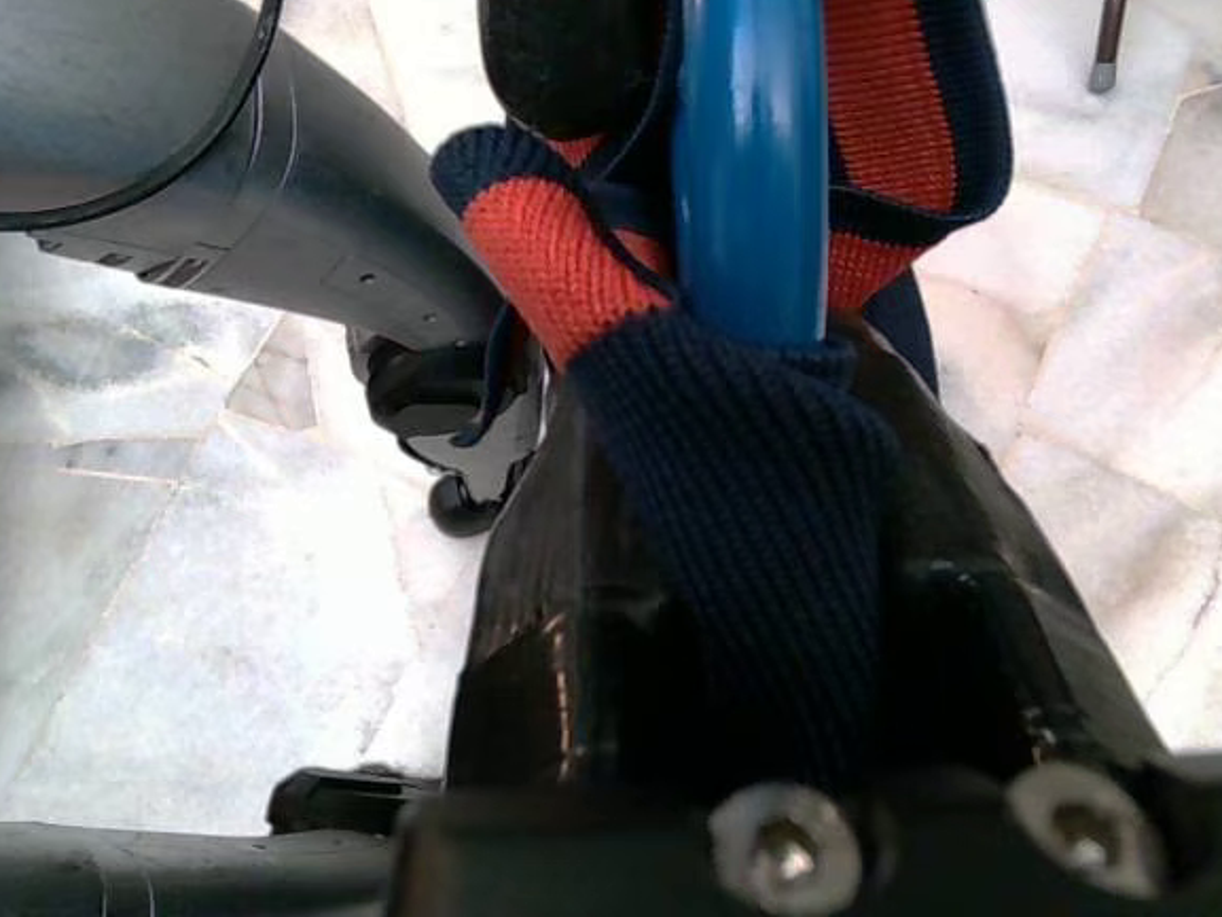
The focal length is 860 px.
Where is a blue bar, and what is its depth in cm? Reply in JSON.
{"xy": [750, 142], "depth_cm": 6.4}
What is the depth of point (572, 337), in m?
0.063
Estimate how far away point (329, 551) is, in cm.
79.9
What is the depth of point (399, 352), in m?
0.394
